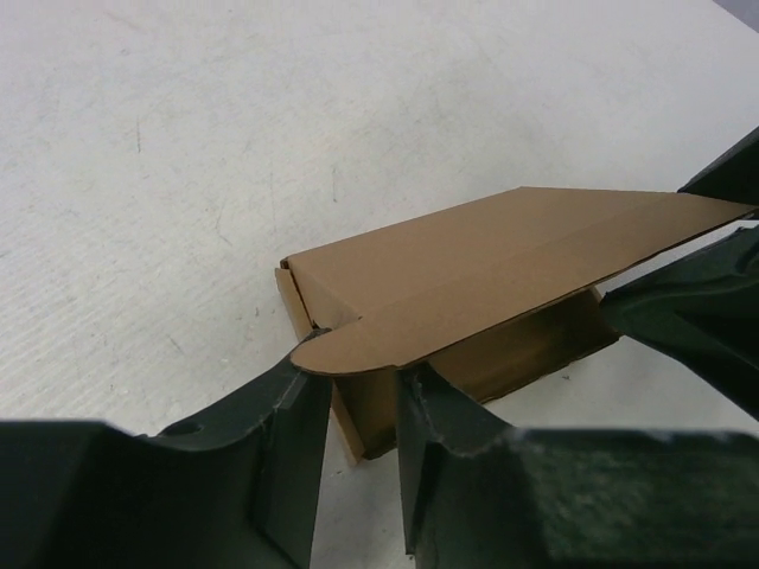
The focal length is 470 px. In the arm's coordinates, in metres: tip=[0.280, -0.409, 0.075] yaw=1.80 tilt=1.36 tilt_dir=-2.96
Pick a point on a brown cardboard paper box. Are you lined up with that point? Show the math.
Brown cardboard paper box: pixel (476, 287)
Where the gripper would land, going straight down: (361, 343)
Gap right in the image ≈ 0.023 m
Gap up in the image ≈ 0.004 m
Image right, in the arm's axes = (cos(yaw), sin(yaw)) = (cos(1.80), sin(1.80)) = (-0.227, 0.974)
Image up, in the arm's axes = (-sin(yaw), cos(yaw)) = (-0.974, -0.227)
Move = gap right * image right + gap up * image up = 0.023 * (-0.227, 0.974) + 0.004 * (-0.974, -0.227) = (-0.009, 0.021) m
Goal = tip + move = (0.280, -0.409) + (-0.009, 0.021) = (0.271, -0.388) m
Length of the move = sqrt((-0.009)^2 + 0.021^2) = 0.023 m
Lined up (within 0.02 m)? 0.023 >= 0.02, so no
